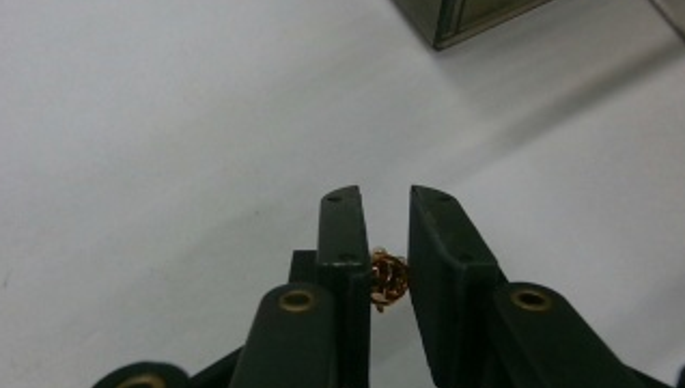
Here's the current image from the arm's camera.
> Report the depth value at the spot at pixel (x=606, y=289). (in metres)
about 0.141 m
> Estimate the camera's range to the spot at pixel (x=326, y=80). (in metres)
about 0.168 m
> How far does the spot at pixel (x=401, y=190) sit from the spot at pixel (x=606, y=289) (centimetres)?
about 6.9 cm
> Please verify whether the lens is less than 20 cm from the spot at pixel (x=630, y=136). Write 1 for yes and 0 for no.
1
